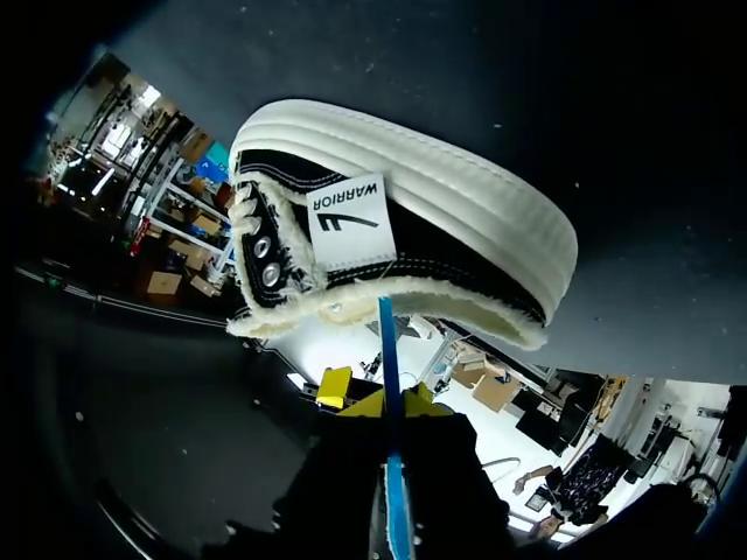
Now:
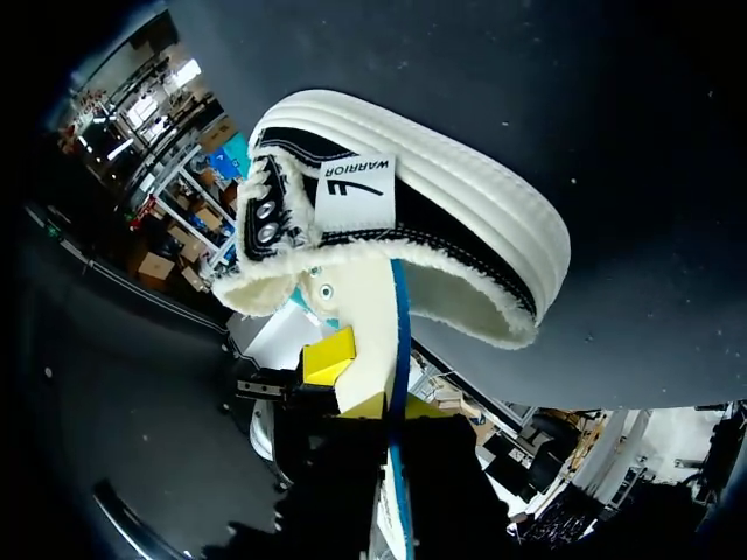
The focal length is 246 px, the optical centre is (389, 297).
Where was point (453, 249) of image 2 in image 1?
[458, 273]
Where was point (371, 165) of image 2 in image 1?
[359, 191]
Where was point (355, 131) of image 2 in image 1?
[335, 146]
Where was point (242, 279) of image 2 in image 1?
[257, 323]
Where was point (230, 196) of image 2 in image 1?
[223, 199]
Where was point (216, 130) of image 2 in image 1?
[196, 139]
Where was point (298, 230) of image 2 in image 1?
[302, 272]
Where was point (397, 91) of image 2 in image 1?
[372, 94]
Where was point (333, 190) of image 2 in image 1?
[326, 226]
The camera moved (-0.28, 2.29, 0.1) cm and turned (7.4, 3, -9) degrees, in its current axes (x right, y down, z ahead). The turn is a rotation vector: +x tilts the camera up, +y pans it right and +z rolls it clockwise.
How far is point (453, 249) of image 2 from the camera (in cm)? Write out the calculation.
Match in image 1: (458, 273)
Lens distortion: small
Without the rotation = (458, 273) rotated by (-7.4, -3, 9) degrees = (445, 315)
Parallax in y = 315 − 249 = 66 px
Pixels from centre = 315 − 297 = 18 px
Depth = (focal length × move down − pixels from centre × move ahead) / parallax = (246 × 2.29 − 18 × 0.1) / 66 = (563.34 − 1.8) / 66 = 561.54 / 66 = 8.5 cm
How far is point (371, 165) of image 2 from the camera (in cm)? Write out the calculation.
Match in image 1: (359, 191)
Lens distortion: too large to triangulate
Estimated depth ≈ 9.1 cm
